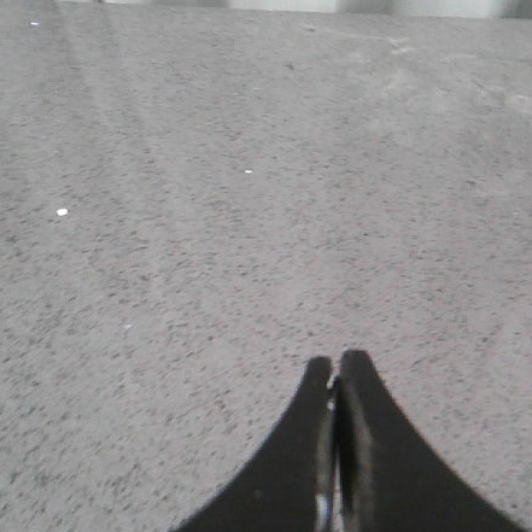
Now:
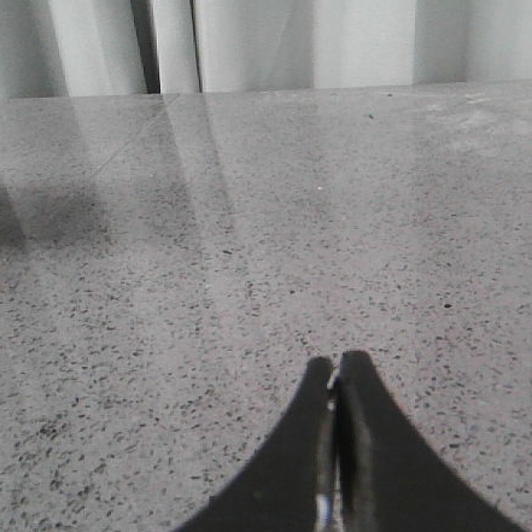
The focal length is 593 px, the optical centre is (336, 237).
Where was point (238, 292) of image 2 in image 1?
[156, 340]
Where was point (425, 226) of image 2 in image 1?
[337, 249]
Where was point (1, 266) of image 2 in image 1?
out of view
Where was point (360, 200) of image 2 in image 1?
[276, 206]
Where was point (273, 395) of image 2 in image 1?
[193, 476]
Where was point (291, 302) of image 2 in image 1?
[208, 354]
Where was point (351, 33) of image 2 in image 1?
out of view
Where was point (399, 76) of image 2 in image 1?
[322, 1]
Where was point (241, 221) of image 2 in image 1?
[156, 232]
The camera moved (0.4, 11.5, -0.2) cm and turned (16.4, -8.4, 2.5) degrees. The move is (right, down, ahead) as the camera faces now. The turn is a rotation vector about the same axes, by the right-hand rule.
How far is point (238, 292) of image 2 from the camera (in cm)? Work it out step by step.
In image 1: (156, 340)
Lens distortion: small
Corrected for the turn = (156, 340) rotated by (-16.4, 8.4, -2.5) degrees = (244, 529)
Shift in y = 529 - 292 = 237 px
Pixels from centre = 529 - 237 = 292 px
Depth = (focal length * move down - pixels from centre * move ahead) / shift = (593 * 11.5 - 292 * (-0.2)) / 237 = (6819.5 - (-58.4)) / 237 = 6877.9 / 237 = 29.0 cm
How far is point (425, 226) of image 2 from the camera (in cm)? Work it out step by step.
In image 1: (337, 249)
Lens distortion: small
Corrected for the turn = (337, 249) rotated by (-16.4, 8.4, -2.5) degrees = (432, 424)
Shift in y = 424 - 226 = 198 px
Pixels from centre = 424 - 237 = 187 px
Depth = (focal length * move down - pixels from centre * move ahead) / shift = (593 * 11.5 - 187 * (-0.2)) / 198 = (6819.5 - (-37.4)) / 198 = 6856.9 / 198 = 34.6 cm
